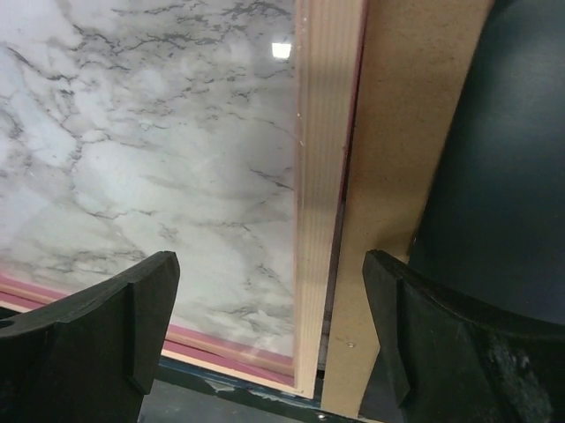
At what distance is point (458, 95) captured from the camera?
0.103 m

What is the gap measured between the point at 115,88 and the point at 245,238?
0.306 ft

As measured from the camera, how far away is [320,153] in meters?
0.114

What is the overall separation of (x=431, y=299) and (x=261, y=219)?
0.100 meters

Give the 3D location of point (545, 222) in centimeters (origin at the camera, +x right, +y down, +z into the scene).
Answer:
(9.5, 0.3, 12.5)

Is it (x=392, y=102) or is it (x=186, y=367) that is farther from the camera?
(x=186, y=367)

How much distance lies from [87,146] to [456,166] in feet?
0.549

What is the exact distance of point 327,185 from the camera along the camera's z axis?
0.122 metres

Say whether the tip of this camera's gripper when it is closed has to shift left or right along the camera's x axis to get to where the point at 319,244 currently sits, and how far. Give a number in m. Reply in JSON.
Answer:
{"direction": "right", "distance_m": 0.020}

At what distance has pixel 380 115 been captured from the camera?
11.3 cm

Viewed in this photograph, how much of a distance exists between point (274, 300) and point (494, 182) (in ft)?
0.485

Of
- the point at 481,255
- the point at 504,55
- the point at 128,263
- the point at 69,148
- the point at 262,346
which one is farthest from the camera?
the point at 262,346

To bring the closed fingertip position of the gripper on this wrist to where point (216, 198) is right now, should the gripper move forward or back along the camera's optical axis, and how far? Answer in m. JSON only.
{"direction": "forward", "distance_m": 0.023}

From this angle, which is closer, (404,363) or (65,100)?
(404,363)

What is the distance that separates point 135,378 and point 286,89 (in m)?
0.107

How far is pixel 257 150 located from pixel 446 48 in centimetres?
7.7

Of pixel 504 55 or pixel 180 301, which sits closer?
pixel 504 55

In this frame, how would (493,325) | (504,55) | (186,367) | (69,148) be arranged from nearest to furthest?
(493,325), (504,55), (69,148), (186,367)

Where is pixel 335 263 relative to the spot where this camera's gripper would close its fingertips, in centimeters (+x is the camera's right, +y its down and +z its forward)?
(3.1, 0.5, 2.3)

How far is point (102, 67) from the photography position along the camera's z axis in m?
0.137

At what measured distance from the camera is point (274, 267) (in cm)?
19.9

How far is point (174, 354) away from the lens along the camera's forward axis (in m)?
0.300

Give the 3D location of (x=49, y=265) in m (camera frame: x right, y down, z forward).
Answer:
(-0.196, 0.044, 0.286)

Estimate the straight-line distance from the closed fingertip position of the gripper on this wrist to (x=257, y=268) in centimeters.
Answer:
5.7

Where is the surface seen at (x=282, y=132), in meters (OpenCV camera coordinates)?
(-0.001, -0.032, 0.135)

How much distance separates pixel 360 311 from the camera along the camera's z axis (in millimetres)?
184

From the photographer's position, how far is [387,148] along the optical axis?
12.0 centimetres
